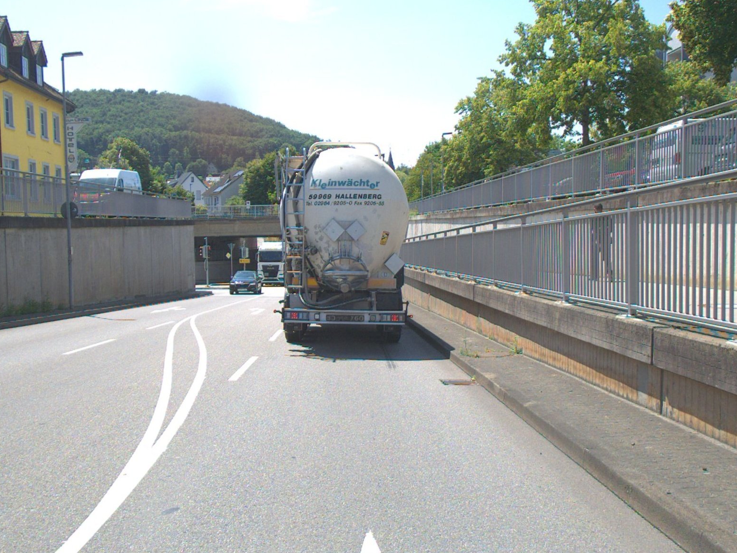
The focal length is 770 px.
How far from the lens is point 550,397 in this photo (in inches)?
338

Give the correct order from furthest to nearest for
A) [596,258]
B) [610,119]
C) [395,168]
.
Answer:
[610,119] → [395,168] → [596,258]

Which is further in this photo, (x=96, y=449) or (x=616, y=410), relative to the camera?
(x=616, y=410)

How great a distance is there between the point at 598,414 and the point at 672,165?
9.76m

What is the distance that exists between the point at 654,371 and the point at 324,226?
758cm

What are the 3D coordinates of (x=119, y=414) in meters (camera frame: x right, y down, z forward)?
(-2.63, 1.39, 8.07)

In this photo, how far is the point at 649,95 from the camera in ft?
93.7

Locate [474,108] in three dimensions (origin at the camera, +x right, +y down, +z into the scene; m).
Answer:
(6.39, -9.71, 46.58)

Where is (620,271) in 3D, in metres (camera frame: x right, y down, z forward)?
(2.86, -0.06, 8.80)

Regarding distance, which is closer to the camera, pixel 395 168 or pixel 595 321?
pixel 595 321

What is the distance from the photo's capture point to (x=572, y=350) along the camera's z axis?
10325mm

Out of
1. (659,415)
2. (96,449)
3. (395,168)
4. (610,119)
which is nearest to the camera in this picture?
(96,449)

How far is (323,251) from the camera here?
14148mm

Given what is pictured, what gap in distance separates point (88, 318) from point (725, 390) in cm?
2110

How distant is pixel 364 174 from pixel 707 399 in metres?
8.60

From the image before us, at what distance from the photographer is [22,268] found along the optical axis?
22.8 m

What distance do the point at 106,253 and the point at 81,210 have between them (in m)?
3.05

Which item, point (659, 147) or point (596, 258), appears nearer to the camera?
point (596, 258)

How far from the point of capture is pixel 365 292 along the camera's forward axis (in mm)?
16950

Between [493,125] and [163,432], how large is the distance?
43527mm

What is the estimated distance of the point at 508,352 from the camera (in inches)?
509

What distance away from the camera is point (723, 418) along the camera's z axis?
634 centimetres

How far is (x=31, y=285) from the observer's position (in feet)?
77.0
